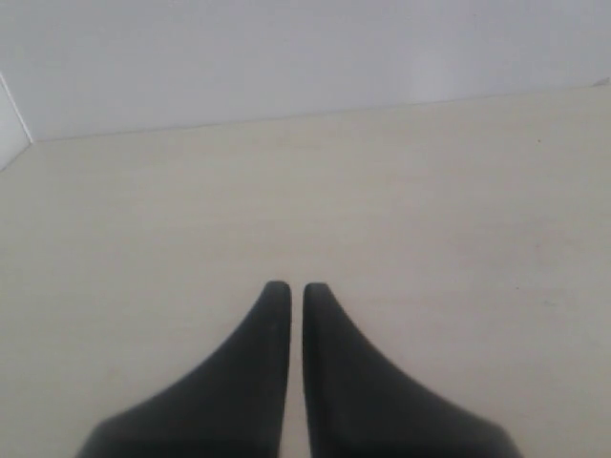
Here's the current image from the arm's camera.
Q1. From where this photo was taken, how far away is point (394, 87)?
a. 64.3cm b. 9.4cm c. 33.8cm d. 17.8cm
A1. a.

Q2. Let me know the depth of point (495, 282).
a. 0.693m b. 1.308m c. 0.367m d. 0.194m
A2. c.

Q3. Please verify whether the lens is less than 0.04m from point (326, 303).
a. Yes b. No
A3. b.

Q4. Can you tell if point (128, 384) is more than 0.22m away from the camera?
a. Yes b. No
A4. a.

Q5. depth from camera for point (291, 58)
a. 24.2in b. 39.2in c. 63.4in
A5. a.

